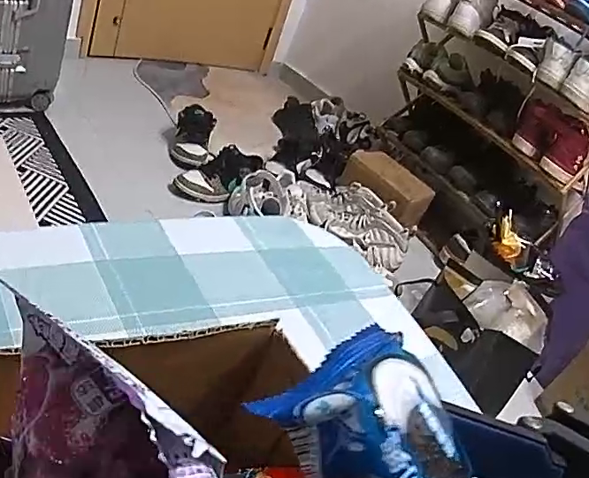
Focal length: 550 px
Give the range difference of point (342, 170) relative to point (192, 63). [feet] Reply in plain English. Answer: Something like -2.7 ft.
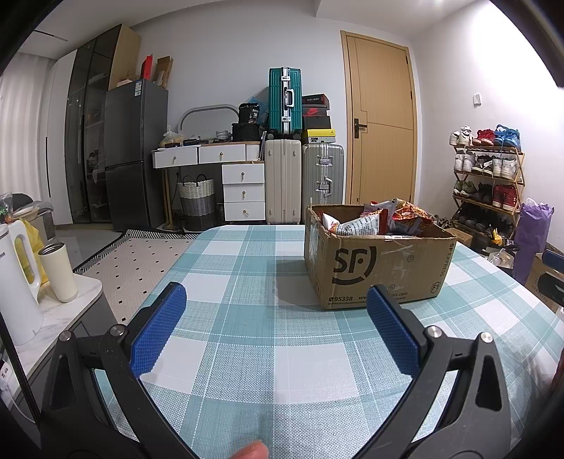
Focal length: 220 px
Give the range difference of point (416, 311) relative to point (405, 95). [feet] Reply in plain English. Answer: Something like -7.0 ft.
